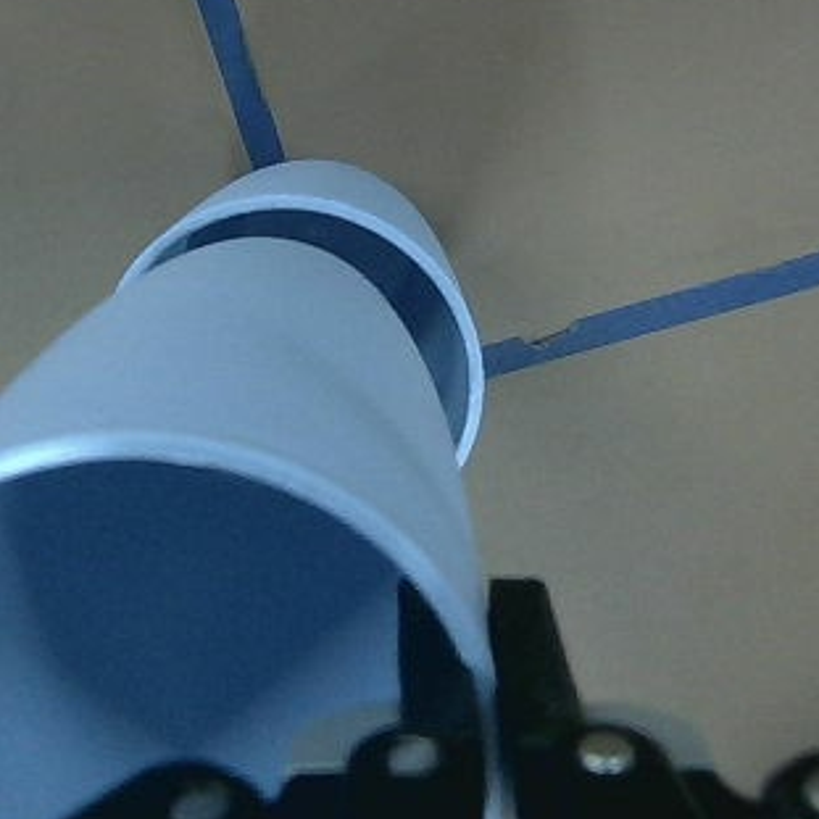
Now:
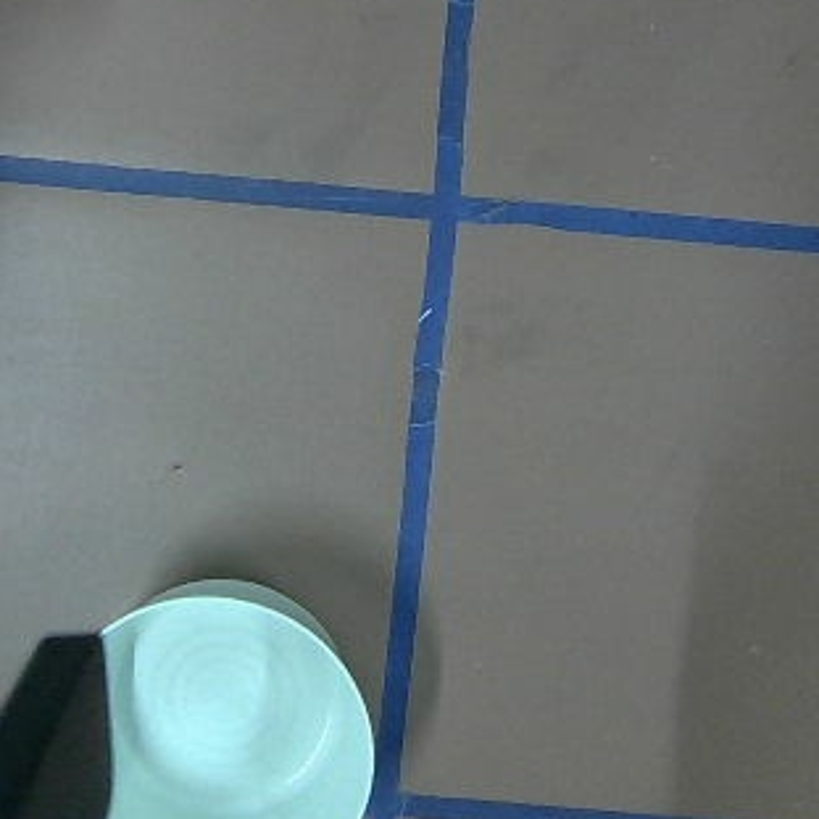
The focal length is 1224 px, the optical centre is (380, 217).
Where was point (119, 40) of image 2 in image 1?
[700, 118]
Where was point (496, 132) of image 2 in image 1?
out of view
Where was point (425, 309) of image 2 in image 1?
out of view
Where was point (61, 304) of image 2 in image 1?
[732, 459]
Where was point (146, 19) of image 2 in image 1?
[725, 78]
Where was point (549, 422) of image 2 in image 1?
out of view
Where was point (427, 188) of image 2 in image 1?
out of view
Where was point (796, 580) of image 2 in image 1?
out of view
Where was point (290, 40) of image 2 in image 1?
out of view
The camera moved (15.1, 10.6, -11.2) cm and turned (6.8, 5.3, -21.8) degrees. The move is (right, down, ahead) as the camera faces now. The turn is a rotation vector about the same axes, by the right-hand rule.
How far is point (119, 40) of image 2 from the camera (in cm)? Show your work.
Match in image 1: (700, 118)
Lens distortion: small
Without the rotation = (700, 118) rotated by (-6.8, -5.3, 21.8) degrees = (571, 363)
Shift in x = 571 − 119 = 452 px
Pixels from centre = 571 − 380 = 191 px
Depth = (focal length × move right − pixels from centre × move ahead) ÷ shift = (1224 × 15.1 − 191 × (-11.2)) ÷ 452 = (18482.4 − (-2139.2)) ÷ 452 = 20621.6 ÷ 452 = 45.6 cm
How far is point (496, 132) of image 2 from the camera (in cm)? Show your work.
Match in image 1: out of view, so can't triangulate
Depth by eye ≈ 45.7 cm
